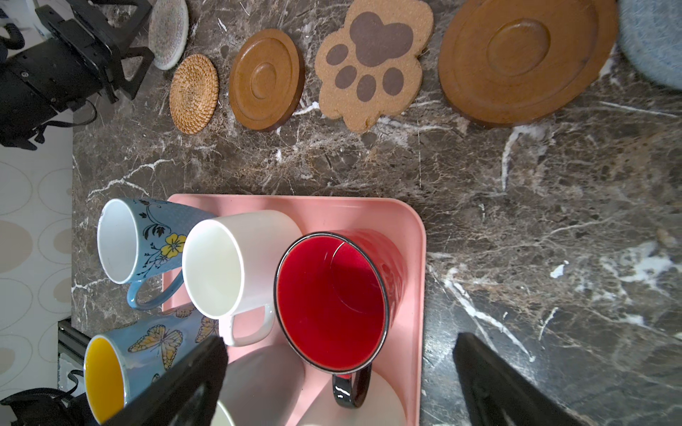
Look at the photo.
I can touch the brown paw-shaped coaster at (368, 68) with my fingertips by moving 3.0 centimetres right, 10.0 centimetres up and 20.5 centimetres forward.
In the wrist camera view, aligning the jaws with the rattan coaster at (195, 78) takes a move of 20.5 centimetres left and 9.3 centimetres up.
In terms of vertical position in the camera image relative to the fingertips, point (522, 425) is further down.
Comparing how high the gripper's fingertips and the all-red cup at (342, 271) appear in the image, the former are lower.
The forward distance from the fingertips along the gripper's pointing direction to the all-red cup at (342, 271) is 12.8 centimetres.
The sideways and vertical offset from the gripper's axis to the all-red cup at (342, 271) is 0.4 centimetres right and 7.1 centimetres down.
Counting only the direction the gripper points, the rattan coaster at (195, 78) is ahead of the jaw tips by 32.9 centimetres.
